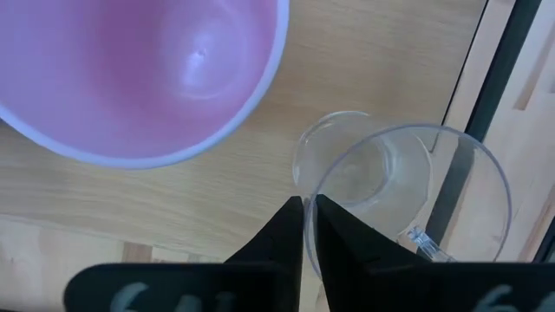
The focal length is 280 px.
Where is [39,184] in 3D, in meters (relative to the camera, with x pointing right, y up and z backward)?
(-0.148, -0.015, -0.171)

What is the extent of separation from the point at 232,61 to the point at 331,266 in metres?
0.12

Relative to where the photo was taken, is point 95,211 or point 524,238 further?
point 524,238

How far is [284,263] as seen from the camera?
0.191ft

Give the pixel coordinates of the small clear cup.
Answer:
(403, 204)

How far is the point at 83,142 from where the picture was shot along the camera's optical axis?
0.267 feet

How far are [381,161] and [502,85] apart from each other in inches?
10.26

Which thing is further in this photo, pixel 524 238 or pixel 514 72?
pixel 524 238

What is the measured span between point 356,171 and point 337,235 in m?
0.10

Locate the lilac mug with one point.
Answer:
[148, 70]

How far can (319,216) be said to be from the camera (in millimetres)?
91

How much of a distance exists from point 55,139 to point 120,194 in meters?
0.11

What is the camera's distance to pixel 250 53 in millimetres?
156

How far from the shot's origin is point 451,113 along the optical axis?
0.33m

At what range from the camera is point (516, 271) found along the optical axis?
0.113ft

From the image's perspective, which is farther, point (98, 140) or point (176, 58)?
point (176, 58)

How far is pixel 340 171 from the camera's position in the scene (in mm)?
171

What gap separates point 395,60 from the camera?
12.12 inches

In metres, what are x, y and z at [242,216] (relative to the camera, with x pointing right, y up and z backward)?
(-0.025, -0.037, -0.183)
